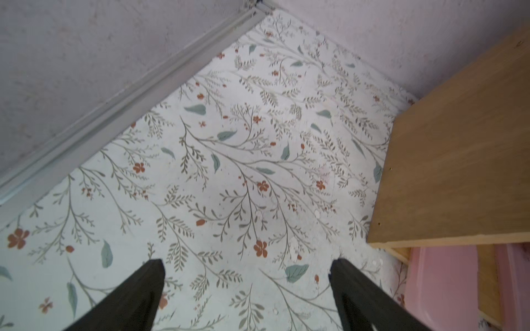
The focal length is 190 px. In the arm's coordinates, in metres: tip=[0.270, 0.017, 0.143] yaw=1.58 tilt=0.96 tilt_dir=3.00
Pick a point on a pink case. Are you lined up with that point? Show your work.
Pink case: at (442, 277)
Where the gripper would land if lowered straight down: (229, 266)
Offset right in the picture: about 0.270 m
Offset up in the picture: about -0.012 m
Picture right, in the arm's axes = (cos(yaw), sin(yaw)) = (cos(1.58), sin(1.58)) = (-0.009, 1.000)
Picture up, in the arm's axes = (-sin(yaw), cos(yaw)) = (-1.000, -0.009)
Move = offset right * picture right + offset up * picture up = 0.270 * (-0.009, 1.000) + (-0.012) * (-1.000, -0.009) = (0.010, 0.270) m
New position = tip + move = (0.270, 0.017) + (0.010, 0.270) = (0.280, 0.287) m
Length of the move = sqrt(0.010^2 + 0.270^2) = 0.270 m
Lined up (within 0.02 m)? 0.270 >= 0.02, so no
